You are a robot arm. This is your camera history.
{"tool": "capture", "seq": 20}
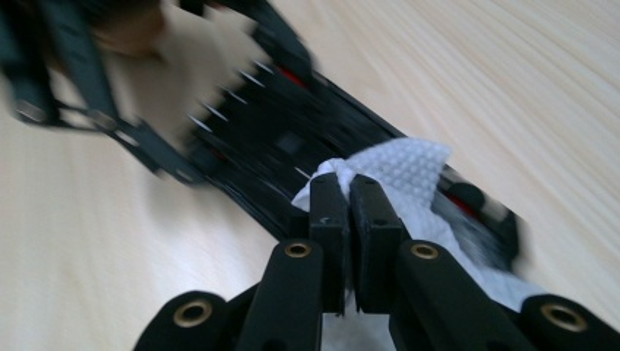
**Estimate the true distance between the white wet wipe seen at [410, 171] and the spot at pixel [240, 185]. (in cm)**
7 cm

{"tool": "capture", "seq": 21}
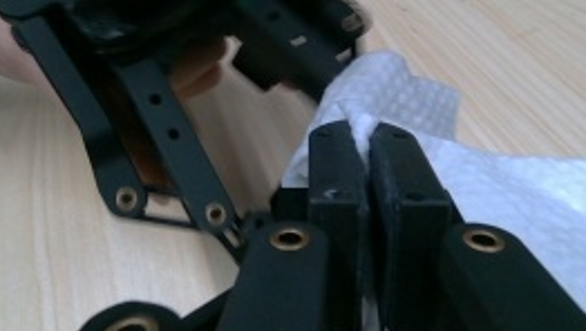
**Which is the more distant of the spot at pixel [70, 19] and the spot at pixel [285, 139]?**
the spot at pixel [285, 139]

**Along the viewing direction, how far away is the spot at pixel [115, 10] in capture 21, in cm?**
12 cm

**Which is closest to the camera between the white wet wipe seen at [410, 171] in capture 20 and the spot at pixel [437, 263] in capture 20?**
the spot at pixel [437, 263] in capture 20

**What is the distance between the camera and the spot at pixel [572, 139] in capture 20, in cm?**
16 cm

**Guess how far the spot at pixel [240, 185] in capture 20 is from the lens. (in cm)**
14 cm

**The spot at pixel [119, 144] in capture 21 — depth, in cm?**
13 cm

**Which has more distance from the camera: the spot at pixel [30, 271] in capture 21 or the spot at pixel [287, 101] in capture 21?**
the spot at pixel [287, 101] in capture 21

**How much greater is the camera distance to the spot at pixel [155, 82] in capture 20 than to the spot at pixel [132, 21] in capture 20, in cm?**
4 cm

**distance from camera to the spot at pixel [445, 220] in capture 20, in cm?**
10 cm

